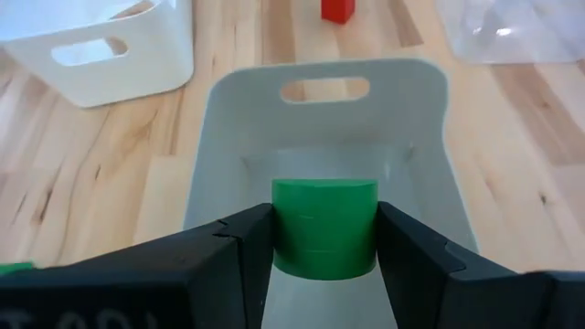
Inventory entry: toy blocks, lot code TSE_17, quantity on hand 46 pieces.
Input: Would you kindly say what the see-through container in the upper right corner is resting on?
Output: The see-through container is resting on a wooden table.
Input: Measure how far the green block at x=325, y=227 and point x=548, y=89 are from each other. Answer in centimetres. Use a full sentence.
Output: The direct distance between the green block at x=325, y=227 and point x=548, y=89 works out to 28.5 cm.
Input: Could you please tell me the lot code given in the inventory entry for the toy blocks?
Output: TSE_17
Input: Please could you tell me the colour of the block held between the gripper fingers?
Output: Green
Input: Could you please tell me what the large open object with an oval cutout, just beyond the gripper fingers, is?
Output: It is a plastic bin with a handle hole.
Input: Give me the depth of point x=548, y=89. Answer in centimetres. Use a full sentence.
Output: The estimated depth of point x=548, y=89 from the camera is 26.0 cm.
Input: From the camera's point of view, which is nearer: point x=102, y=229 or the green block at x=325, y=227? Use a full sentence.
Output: Comparing how far point x=102, y=229 and the green block at x=325, y=227 are from the camera, the nearer is the green block at x=325, y=227.
